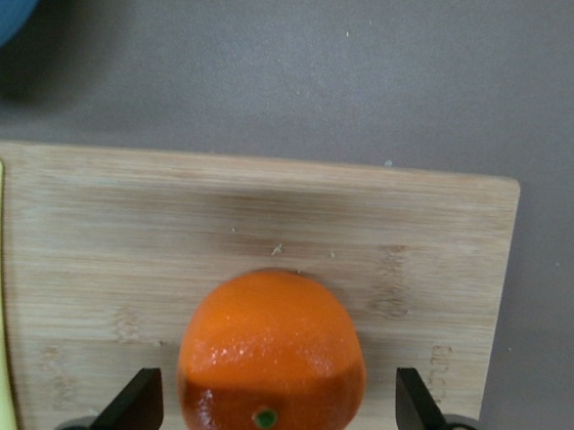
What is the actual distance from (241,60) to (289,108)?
0.030m

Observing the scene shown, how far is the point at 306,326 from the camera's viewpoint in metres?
0.142

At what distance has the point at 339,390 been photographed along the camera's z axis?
0.138 meters

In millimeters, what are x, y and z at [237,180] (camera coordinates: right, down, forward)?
(-21, -15, 176)

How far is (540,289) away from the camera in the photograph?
20.2 cm

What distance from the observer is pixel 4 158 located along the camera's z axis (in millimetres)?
174

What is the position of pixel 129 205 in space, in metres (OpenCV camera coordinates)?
(-0.069, -0.004, 0.177)

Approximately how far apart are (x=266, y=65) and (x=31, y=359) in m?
0.177

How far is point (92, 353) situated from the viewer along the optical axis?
0.623 ft

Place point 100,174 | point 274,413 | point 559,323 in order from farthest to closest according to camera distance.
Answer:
point 559,323
point 100,174
point 274,413

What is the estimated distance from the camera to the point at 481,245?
181 mm

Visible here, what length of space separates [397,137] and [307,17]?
0.068m

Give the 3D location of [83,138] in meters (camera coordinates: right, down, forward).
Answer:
(-0.094, -0.035, 0.188)

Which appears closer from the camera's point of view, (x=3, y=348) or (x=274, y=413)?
(x=274, y=413)

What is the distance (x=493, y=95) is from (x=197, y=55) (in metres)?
0.139

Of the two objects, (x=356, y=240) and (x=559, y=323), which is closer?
(x=356, y=240)

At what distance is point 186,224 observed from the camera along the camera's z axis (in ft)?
0.587

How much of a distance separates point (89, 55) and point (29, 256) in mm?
94

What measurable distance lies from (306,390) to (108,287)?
10.5 cm

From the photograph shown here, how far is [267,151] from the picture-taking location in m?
0.189

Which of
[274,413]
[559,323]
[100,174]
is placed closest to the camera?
[274,413]

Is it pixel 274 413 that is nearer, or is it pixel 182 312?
pixel 274 413

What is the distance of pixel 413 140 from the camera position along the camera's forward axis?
0.618ft
